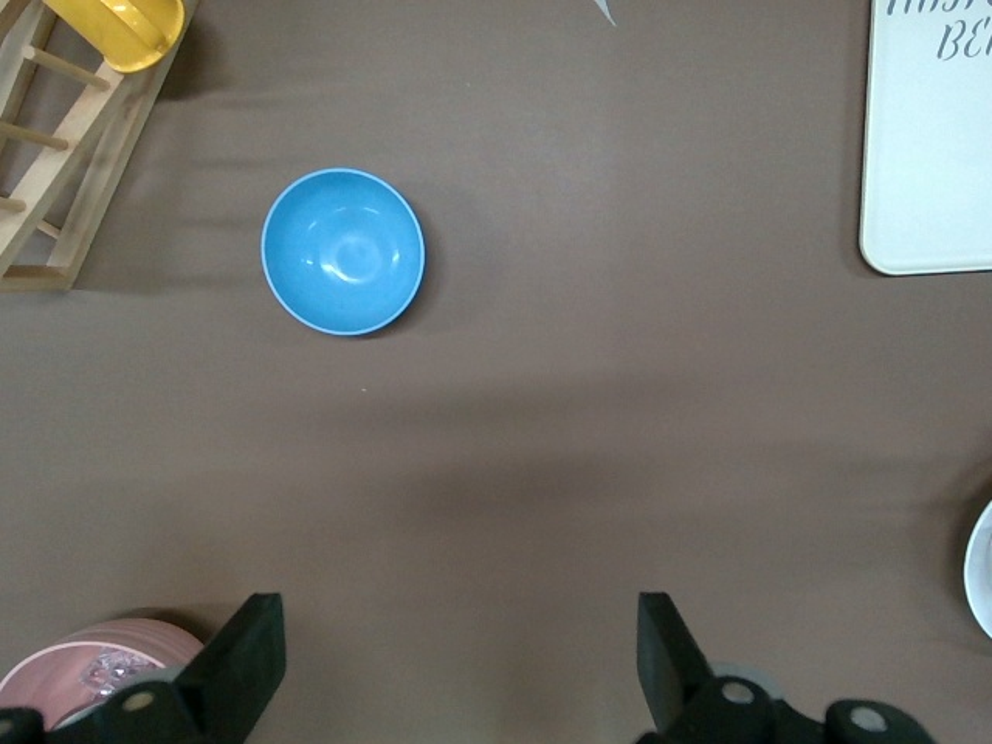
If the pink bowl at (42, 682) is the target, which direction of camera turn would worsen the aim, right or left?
Right
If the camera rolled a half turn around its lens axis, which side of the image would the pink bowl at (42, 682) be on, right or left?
Right
